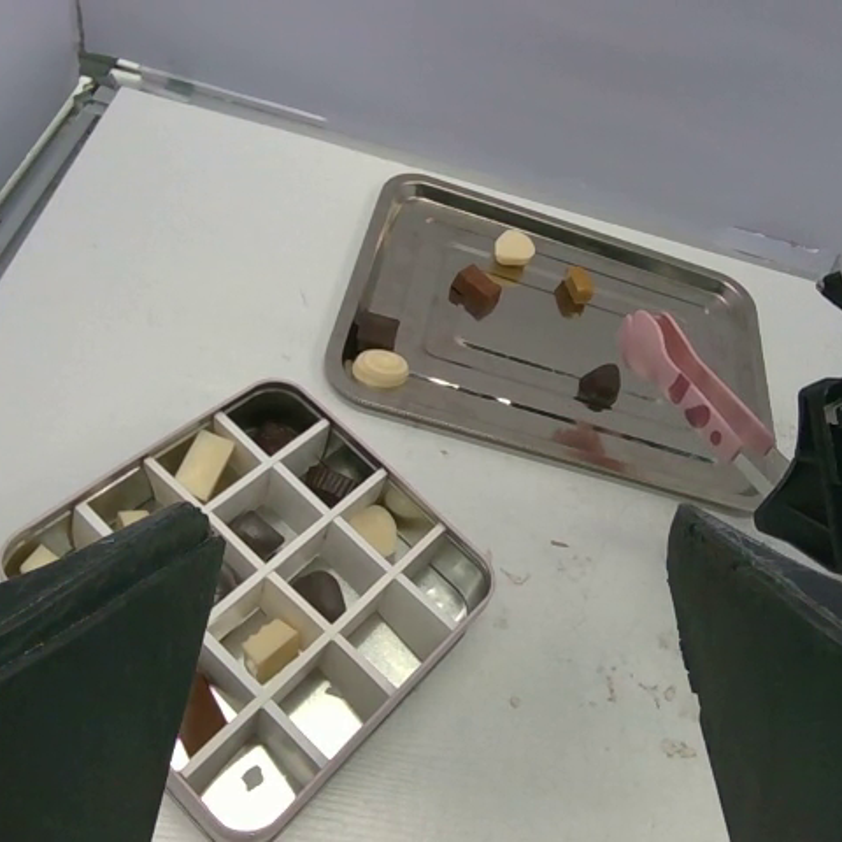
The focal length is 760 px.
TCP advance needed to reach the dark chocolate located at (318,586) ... 10.8 cm
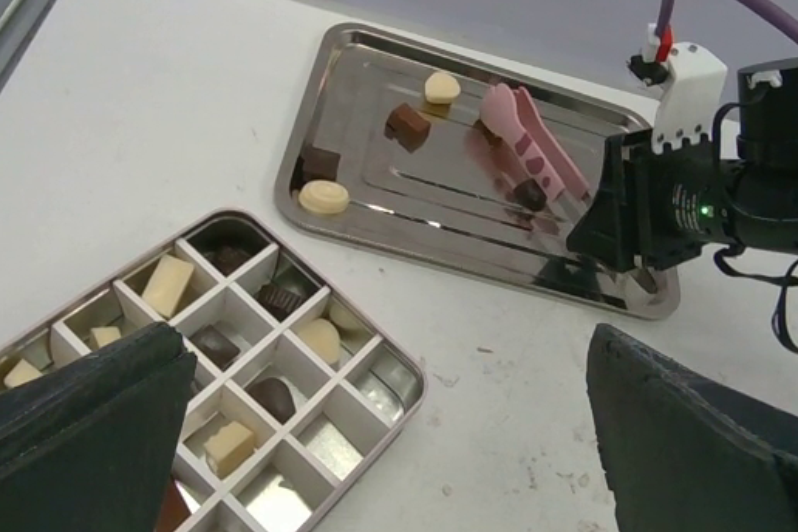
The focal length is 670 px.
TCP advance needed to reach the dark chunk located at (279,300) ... 17.4 cm
